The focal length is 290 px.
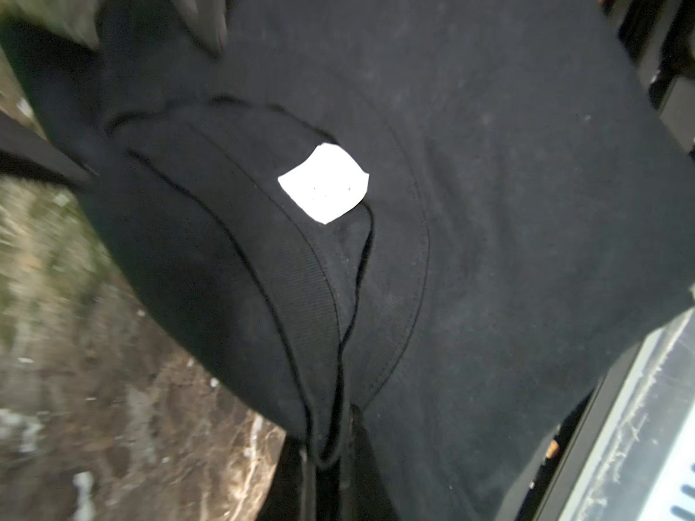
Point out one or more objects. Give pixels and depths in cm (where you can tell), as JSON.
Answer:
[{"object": "ribbed neckline", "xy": [305, 342]}, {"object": "small white square tag", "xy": [323, 182], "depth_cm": 13.5}]

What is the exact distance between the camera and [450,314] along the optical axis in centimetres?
13.6

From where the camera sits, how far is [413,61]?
13.3cm

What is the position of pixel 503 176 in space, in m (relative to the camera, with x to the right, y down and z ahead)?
(0.071, -0.036, 0.138)

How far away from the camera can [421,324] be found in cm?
13.4

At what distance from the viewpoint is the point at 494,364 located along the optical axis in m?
0.15

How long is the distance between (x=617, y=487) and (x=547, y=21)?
21.5cm

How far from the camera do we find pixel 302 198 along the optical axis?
0.14 meters

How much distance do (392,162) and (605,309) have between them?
12.0 cm

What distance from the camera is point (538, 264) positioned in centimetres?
14.1

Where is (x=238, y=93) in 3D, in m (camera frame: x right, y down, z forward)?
(-0.052, -0.074, 0.134)

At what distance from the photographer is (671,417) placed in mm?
156

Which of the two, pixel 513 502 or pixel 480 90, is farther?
pixel 513 502

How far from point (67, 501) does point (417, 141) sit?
0.26 meters

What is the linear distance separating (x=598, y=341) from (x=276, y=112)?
185 millimetres

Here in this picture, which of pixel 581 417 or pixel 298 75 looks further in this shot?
pixel 581 417

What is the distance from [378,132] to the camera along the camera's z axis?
135 millimetres
